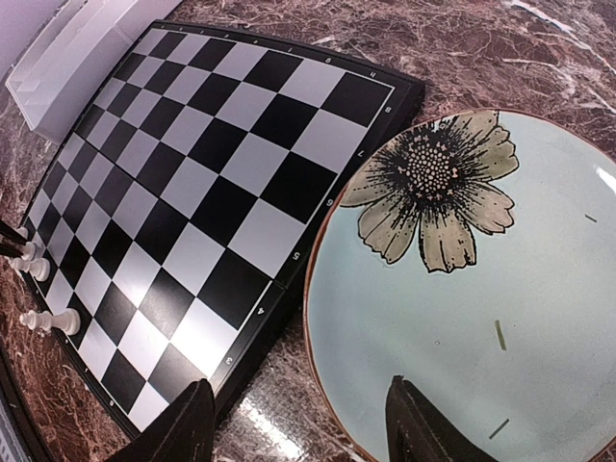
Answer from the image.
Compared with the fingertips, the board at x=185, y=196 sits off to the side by 70 millimeters left.
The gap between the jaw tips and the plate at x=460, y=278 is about 99 millimeters.
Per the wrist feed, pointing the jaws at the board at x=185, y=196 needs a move up.
